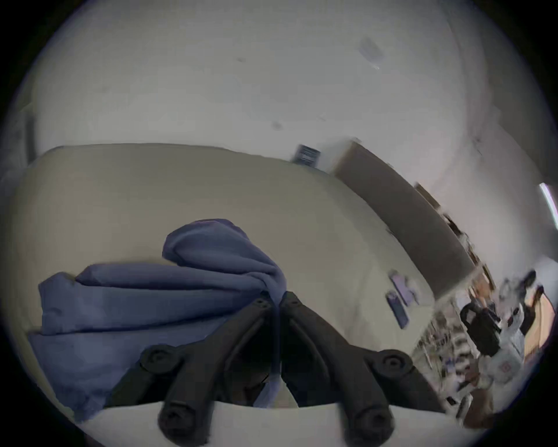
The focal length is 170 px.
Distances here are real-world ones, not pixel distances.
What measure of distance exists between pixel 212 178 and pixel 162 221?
260mm

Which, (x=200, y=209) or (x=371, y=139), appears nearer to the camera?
(x=200, y=209)

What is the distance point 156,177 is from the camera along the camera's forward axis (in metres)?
0.417

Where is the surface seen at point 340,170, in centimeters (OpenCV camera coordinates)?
(44.6, -39.4, 110.9)

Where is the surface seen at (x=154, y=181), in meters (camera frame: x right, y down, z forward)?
(-0.383, -0.132, 0.403)

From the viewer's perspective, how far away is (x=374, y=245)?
64.7 centimetres

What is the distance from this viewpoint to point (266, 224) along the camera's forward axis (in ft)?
1.556

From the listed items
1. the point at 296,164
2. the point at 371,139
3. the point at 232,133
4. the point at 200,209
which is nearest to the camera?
the point at 200,209

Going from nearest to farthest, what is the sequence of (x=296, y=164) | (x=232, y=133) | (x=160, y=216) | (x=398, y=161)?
1. (x=160, y=216)
2. (x=232, y=133)
3. (x=296, y=164)
4. (x=398, y=161)

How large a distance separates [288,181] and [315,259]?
432 millimetres

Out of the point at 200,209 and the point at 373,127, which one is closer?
the point at 200,209

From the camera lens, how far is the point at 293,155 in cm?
103.9

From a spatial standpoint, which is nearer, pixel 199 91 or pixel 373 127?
pixel 199 91

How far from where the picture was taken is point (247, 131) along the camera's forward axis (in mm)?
798

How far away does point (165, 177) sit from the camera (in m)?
0.436

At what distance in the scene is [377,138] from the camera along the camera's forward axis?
119.7cm

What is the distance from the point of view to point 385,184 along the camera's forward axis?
2.753ft

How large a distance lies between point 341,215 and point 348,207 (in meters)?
0.122

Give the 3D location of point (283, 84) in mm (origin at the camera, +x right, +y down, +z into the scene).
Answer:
(23, -723, 656)

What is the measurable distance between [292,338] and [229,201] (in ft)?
1.482

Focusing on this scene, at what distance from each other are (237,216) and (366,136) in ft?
4.245

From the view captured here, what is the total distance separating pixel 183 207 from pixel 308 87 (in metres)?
0.886

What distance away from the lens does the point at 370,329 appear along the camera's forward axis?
34.6 cm
